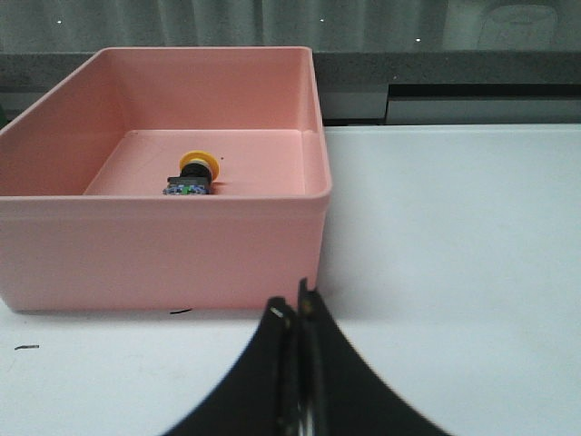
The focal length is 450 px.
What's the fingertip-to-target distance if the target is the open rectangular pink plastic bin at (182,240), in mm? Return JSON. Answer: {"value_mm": 174}
